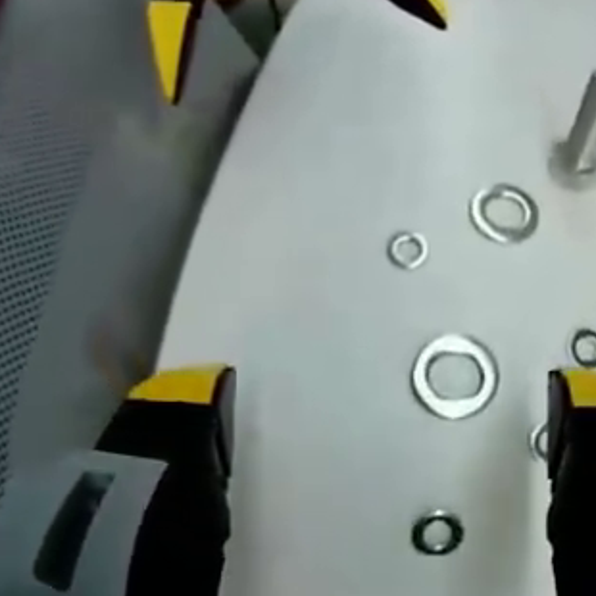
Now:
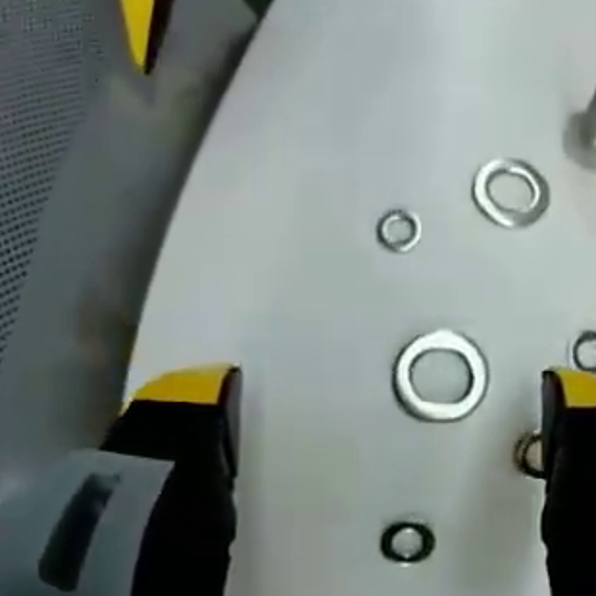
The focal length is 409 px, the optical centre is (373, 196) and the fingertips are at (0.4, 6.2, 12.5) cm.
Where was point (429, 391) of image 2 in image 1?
[445, 390]
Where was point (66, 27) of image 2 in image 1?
[84, 59]
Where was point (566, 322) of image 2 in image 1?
[563, 324]
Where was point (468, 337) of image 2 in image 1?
[476, 340]
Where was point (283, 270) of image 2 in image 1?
[300, 289]
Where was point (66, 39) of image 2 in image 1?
[84, 71]
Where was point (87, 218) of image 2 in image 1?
[101, 251]
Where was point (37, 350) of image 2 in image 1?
[57, 379]
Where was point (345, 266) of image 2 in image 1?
[357, 284]
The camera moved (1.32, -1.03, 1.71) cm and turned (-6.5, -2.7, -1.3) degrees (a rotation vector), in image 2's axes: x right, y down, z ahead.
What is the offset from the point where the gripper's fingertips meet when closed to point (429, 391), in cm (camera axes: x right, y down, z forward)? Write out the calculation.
In image 1: (445, 390)
Lens distortion: large, but it has little effect on this depth
With the camera's turn undone = (445, 390) rotated by (6.5, 2.7, 1.3) degrees = (458, 339)
Shift in y = 339 - 391 = -52 px
Pixels from centre = 339 - 196 = 143 px
Depth = (focal length · move down - pixels from centre · move ahead) / shift = (409 · (-1.03) - 143 · 1.71) / (-52) = (-421.27 - 244.53) / (-52) = -665.8 / (-52) = 12.8 cm
Right of the camera ≈ 1.9 cm
Down from the camera ≈ 6.7 cm
From the fingertips = (right, down, depth) - fingertips = (1.9, 6.7, 12.8) - (0.4, 6.2, 12.5) = (1.5, 0.5, 0.3) cm
Would closing now pinch that exact spot? yes
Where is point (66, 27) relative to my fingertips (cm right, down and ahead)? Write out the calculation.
In image 1: (84, 59)
Lens distortion: too large to triangulate
Depth ≈ 15.3 cm
Right of the camera ≈ -15.8 cm
Down from the camera ≈ -8.7 cm
From the fingertips = (right, down, depth) - fingertips = (-15.8, -8.7, 15.3) - (0.4, 6.2, 12.5) = (-16.2, -14.9, 2.8) cm
Would closing now pinch that exact spot? no
